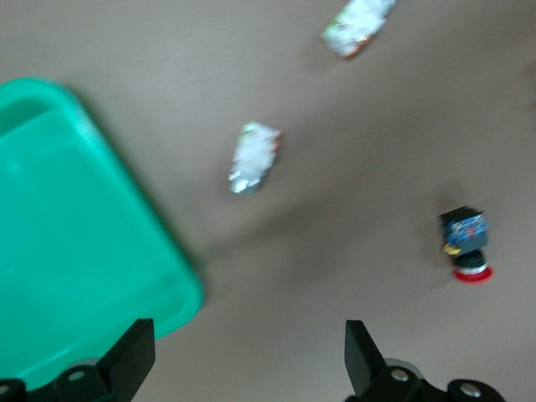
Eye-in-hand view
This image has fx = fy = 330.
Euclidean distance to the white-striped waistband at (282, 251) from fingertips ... not in view
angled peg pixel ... angled peg not visible
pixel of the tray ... (75, 252)
